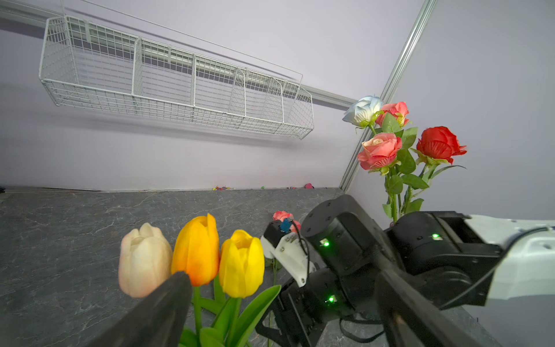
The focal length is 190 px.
the cream tulip at (145,256) lateral offset from jaws	left 87 millimeters
the yellow tulip at (197,243) horizontal side vs hand	left
remaining stroke from fingertips to the yellow tulip at (197,243)	31 millimeters
